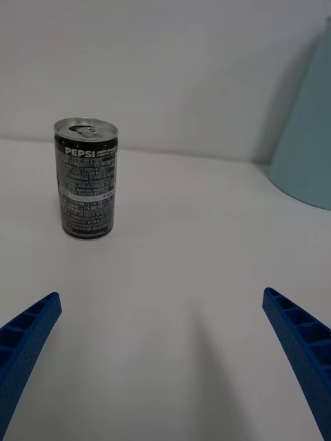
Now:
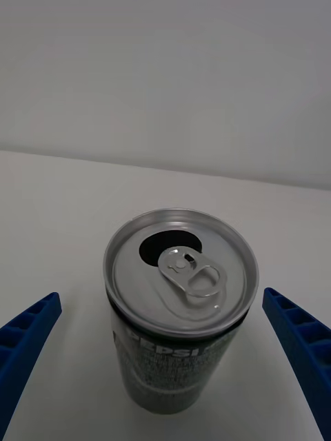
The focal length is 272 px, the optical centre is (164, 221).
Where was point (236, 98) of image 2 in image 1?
[129, 94]
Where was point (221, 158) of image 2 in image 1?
[126, 136]
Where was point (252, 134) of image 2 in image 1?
[143, 118]
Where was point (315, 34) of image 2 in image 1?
[168, 57]
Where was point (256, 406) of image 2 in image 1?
[143, 234]
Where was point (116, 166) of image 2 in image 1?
[50, 144]
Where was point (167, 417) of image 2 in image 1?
[94, 240]
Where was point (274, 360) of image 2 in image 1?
[155, 220]
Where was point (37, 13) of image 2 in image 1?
out of view
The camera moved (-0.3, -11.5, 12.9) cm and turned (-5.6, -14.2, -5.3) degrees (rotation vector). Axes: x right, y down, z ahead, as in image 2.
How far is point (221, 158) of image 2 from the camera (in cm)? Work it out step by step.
In image 1: (126, 136)
Lens distortion: small
With the camera's turn undone = (126, 136) rotated by (5.6, 14.2, 5.3) degrees = (203, 106)
Disparity in y = 106 − 158 = -52 px
Pixels from centre = 106 − 221 = -115 px
Depth = (focal length × move down − pixels from centre × move ahead) ÷ disparity = (272 × (-11.5) − (-115) × 12.9) ÷ (-52) = (-3128 − (-1483.5)) ÷ (-52) = -1644.5 ÷ (-52) = 31.6 cm
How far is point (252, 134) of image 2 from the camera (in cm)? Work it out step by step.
In image 1: (143, 118)
Lens distortion: small
With the camera's turn undone = (143, 118) rotated by (5.6, 14.2, 5.3) degrees = (223, 86)
Disparity in y = 86 − 134 = -48 px
Pixels from centre = 86 − 221 = -135 px
Depth = (focal length × move down − pixels from centre × move ahead) ÷ disparity = (272 × (-11.5) − (-135) × 12.9) ÷ (-48) = (-3128 − (-1741.5)) ÷ (-48) = -1386.5 ÷ (-48) = 28.9 cm
